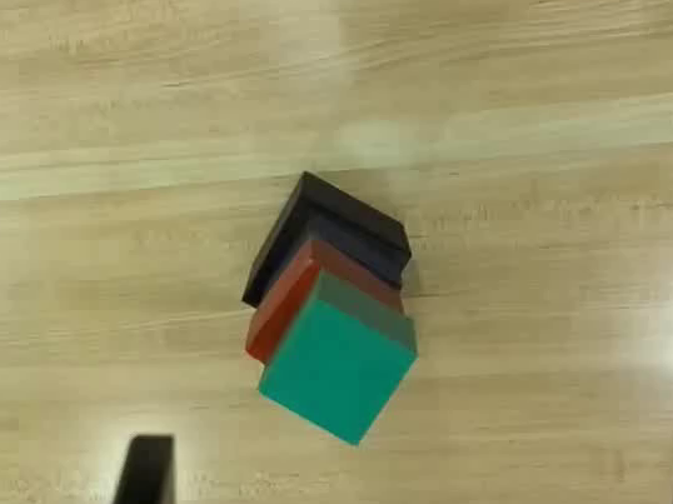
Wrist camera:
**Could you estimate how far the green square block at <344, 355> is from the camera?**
I'd estimate 15.0 inches.

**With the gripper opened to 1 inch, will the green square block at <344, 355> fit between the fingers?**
No.

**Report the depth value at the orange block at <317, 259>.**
15.7 inches or so.

